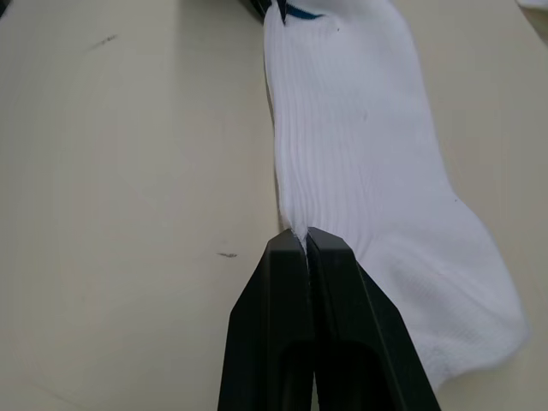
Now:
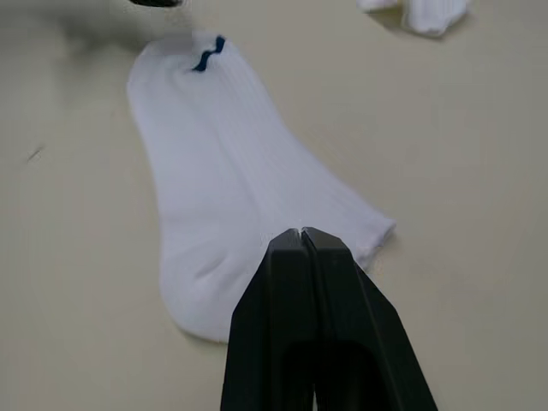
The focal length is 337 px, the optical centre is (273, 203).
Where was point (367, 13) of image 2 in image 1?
[523, 9]
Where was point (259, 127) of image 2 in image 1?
[365, 98]
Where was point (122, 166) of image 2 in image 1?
[198, 85]
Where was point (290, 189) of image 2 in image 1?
[384, 189]
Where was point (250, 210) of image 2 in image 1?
[333, 197]
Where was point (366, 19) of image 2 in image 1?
[518, 12]
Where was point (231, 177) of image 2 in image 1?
[320, 148]
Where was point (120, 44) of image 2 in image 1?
out of view
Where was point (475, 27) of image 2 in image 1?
out of view
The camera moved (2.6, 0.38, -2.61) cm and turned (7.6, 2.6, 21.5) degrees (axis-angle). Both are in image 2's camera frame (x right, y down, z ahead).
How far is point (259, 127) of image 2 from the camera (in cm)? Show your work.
In image 1: (365, 98)
Lens distortion: small
Corrected for the turn = (365, 98) rotated by (-7.6, -2.6, -21.5) degrees = (311, 123)
Parallax in x = 311 - 259 = 52 px
Pixels from centre = 311 - 273 = 38 px
Depth = (focal length * move right - pixels from centre * move ahead) / parallax = (337 * 2.6 - 38 * (-2.61)) / 52 = (876.2 - (-99.18)) / 52 = 975.38 / 52 = 18.8 cm
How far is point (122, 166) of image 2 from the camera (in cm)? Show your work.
In image 1: (198, 85)
Lens distortion: small
Corrected for the turn = (198, 85) rotated by (-7.6, -2.6, -21.5) degrees = (155, 168)
Parallax in x = 155 - 122 = 33 px
Pixels from centre = 155 - 273 = -118 px
Depth = (focal length * move right - pixels from centre * move ahead) / parallax = (337 * 2.6 - (-118) * (-2.61)) / 33 = (876.2 - 307.98) / 33 = 568.22 / 33 = 17.2 cm
